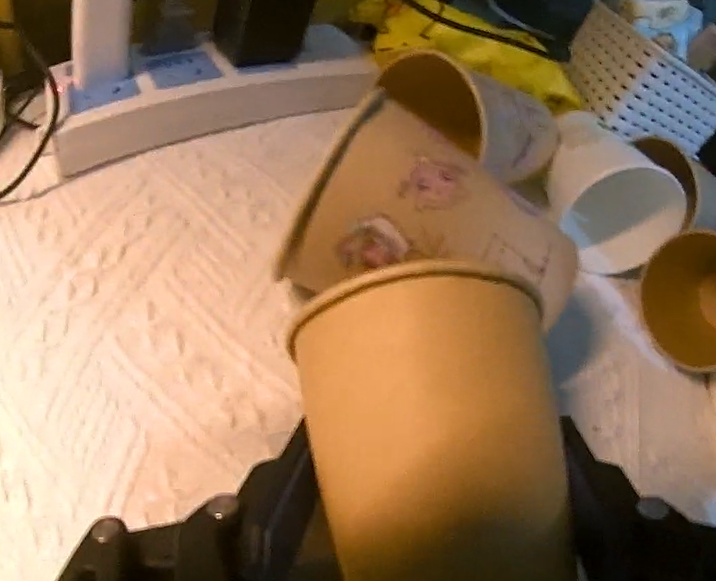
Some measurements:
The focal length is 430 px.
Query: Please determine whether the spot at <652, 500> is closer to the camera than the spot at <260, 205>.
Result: Yes.
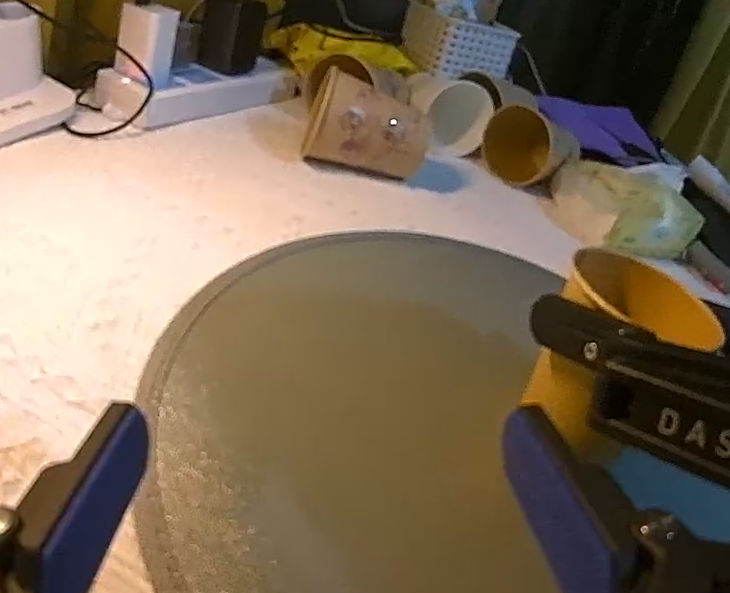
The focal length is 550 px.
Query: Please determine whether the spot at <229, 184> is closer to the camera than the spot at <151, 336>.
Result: No.
